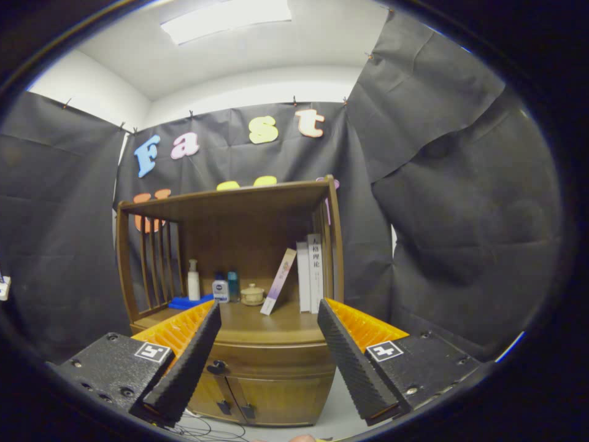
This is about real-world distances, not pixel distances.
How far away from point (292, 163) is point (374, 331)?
1167 mm

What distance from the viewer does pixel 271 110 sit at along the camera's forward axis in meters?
1.28

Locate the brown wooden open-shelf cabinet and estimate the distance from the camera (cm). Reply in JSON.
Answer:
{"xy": [245, 318], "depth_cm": 48.8}

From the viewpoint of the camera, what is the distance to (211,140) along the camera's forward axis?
1.18 meters

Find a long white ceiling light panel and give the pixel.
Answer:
(227, 18)

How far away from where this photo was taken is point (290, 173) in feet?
3.79

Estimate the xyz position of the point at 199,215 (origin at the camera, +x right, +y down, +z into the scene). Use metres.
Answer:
(-0.327, -0.022, 0.632)

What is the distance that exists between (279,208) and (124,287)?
21.93 inches

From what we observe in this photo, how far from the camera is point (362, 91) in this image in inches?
37.00

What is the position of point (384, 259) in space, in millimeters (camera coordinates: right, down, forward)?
(477, 225, 944)

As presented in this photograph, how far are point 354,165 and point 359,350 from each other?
1.19 m

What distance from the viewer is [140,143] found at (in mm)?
1133

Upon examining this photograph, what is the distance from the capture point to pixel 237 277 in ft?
2.32

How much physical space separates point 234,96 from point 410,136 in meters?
1.63

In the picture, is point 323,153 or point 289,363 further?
point 323,153

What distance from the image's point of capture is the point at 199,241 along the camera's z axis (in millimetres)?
733

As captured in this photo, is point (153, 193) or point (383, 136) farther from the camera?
point (153, 193)

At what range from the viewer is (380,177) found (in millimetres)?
965

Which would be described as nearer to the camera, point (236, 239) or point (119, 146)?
point (236, 239)
